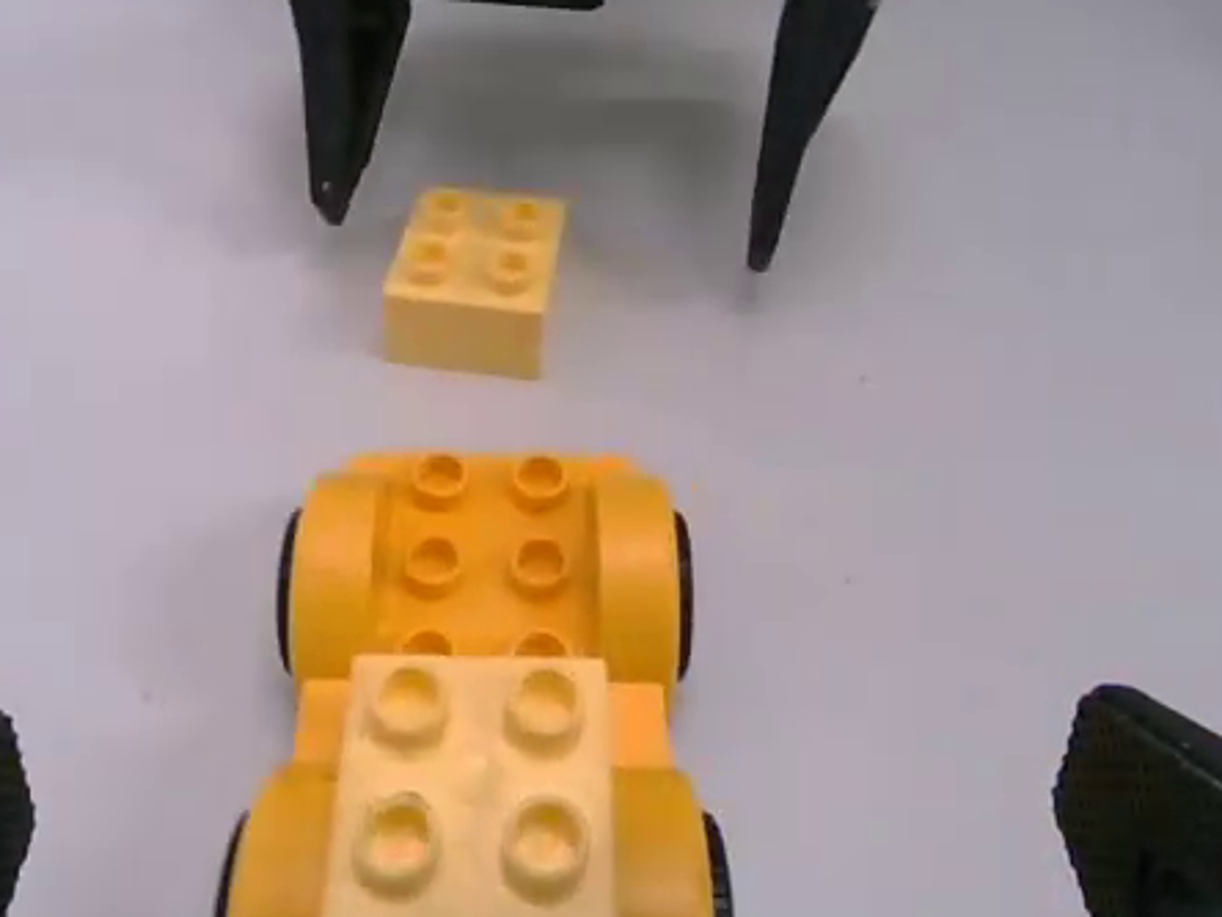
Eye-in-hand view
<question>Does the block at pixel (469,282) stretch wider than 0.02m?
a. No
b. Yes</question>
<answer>b.</answer>
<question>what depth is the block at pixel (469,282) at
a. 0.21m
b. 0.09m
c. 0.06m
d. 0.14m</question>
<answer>a.</answer>
